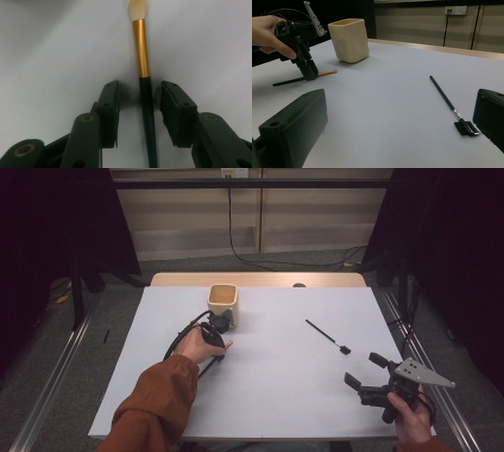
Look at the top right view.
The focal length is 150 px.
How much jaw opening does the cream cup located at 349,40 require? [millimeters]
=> 100 mm
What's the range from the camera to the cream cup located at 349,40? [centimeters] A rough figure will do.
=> 40 cm
